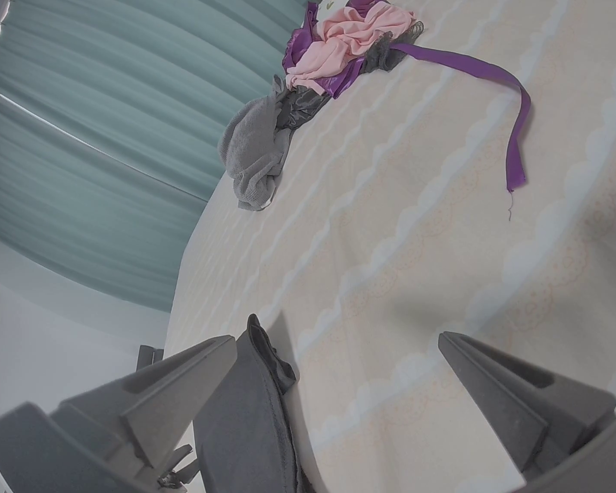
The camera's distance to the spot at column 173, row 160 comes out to 144 cm.
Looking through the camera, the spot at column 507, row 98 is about 10 cm away.
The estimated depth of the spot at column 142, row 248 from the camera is 186 cm.
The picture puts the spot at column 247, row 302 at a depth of 32 cm.
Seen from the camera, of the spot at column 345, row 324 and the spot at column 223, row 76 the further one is the spot at column 223, row 76.
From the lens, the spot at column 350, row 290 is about 17 cm away.
